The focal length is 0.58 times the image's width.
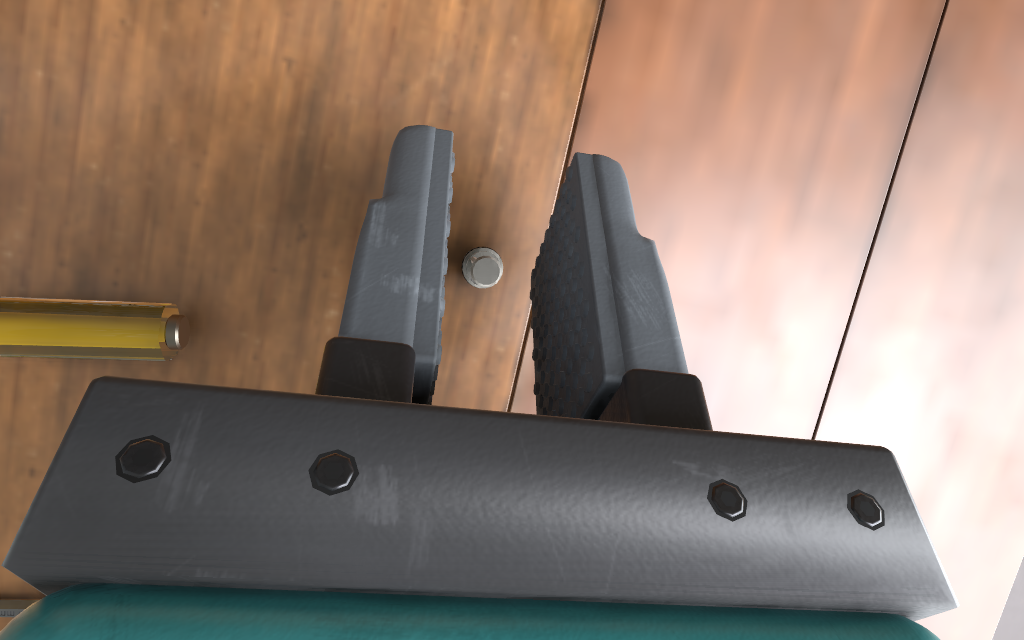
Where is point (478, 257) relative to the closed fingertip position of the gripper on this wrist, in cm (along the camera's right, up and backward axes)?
(-0.5, -0.7, -1.9)

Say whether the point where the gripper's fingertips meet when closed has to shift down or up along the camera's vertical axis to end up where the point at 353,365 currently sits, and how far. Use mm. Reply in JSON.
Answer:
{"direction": "down", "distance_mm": 28}

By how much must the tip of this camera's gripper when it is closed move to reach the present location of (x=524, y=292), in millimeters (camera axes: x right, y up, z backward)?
(7, -15, -34)

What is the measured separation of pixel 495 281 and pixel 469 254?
0.01 m

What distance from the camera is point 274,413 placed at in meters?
0.06

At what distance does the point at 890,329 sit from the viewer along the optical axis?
0.595 ft

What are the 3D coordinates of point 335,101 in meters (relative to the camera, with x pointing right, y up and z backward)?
(-0.043, 0.053, -0.148)

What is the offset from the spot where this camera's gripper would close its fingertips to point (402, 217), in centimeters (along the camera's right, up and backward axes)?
(-1.4, -0.7, 3.5)

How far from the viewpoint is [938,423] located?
19.0 cm

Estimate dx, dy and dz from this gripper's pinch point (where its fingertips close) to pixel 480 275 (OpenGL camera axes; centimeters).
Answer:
(-0.4, -1.2, -1.9)

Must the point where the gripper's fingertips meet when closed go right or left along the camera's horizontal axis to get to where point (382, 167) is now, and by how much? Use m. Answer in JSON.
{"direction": "left", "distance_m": 0.029}

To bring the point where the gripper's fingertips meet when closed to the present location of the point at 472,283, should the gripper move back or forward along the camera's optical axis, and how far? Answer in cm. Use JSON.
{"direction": "forward", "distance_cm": 2.7}

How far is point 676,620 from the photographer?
6.0cm

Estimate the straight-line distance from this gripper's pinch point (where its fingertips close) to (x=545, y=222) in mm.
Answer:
34

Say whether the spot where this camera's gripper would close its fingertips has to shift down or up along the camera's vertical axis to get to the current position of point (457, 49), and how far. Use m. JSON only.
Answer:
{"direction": "up", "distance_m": 0.044}

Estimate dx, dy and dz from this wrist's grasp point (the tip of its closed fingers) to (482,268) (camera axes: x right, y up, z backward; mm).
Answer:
(-4, -10, -19)

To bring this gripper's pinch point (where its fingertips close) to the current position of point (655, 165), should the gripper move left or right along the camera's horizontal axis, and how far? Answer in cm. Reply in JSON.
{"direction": "right", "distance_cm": 4.1}

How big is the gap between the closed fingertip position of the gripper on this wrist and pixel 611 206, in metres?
0.03
